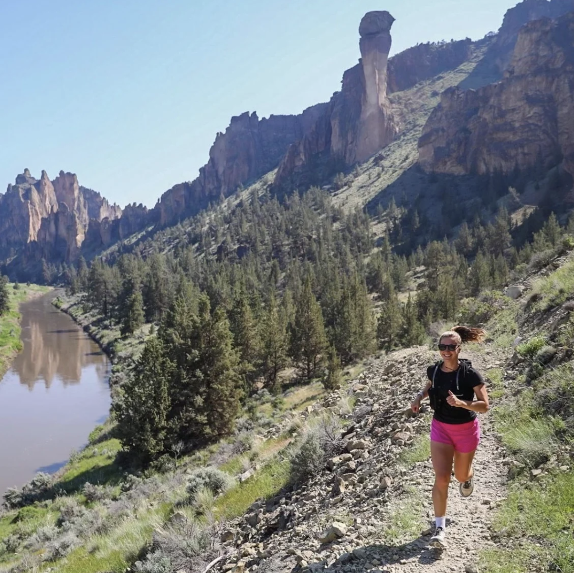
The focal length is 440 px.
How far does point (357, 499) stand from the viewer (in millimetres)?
6223

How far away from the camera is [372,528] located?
5246 mm

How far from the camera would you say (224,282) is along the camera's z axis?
214ft

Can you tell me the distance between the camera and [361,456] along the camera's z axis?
766 centimetres

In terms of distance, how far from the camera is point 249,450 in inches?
520

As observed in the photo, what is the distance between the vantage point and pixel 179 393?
24.1 meters

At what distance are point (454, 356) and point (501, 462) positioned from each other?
230cm

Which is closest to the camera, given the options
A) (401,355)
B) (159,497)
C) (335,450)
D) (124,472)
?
(335,450)

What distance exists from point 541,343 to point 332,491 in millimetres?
5263

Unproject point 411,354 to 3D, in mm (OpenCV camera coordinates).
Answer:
(4607, 2502, 16219)

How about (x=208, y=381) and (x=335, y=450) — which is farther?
(x=208, y=381)

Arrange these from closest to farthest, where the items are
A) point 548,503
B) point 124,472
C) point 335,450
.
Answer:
point 548,503 < point 335,450 < point 124,472

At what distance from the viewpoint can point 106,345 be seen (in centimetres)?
6334

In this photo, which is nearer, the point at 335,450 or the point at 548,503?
the point at 548,503

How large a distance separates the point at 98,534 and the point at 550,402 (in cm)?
1115

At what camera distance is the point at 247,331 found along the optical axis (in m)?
34.7

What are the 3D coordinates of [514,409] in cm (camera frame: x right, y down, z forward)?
(382, 206, 734)

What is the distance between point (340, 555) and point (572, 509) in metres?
2.46

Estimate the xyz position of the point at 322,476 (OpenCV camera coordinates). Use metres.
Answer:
(0.61, 3.27, 7.53)

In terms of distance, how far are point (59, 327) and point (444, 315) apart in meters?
67.9

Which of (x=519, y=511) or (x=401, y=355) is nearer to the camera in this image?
(x=519, y=511)

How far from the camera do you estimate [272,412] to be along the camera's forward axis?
25.4 meters

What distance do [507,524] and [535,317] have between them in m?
8.82
